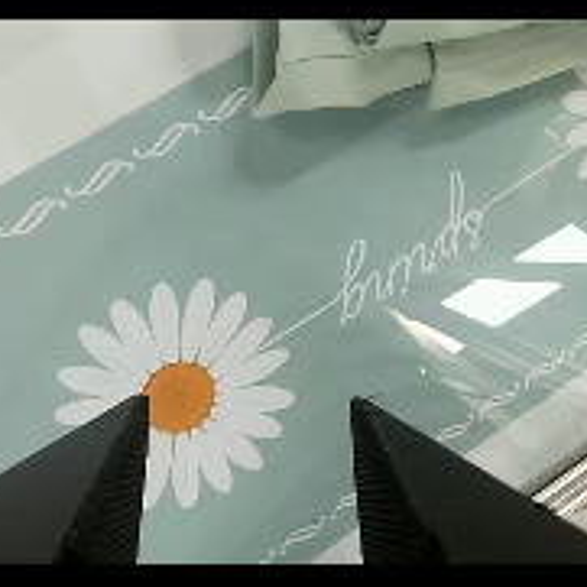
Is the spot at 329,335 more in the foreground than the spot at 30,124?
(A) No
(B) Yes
(A) No
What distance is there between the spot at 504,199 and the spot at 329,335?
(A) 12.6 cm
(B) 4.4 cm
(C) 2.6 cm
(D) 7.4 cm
(A) 12.6 cm
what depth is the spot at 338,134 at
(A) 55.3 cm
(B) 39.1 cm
(B) 39.1 cm
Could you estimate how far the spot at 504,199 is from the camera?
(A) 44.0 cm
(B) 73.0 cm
(A) 44.0 cm
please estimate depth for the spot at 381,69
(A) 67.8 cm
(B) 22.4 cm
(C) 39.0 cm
(C) 39.0 cm
